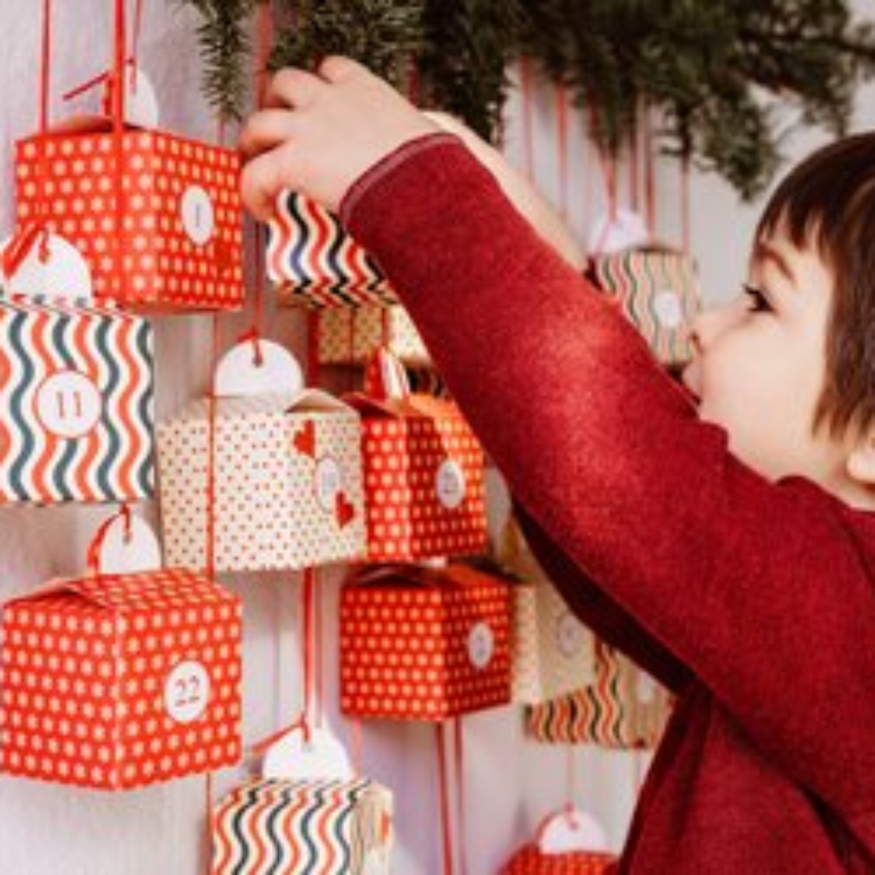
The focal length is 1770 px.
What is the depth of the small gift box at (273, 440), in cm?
64.2
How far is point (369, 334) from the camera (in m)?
0.75
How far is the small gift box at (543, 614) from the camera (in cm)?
85.7
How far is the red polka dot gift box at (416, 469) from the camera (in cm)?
71.6
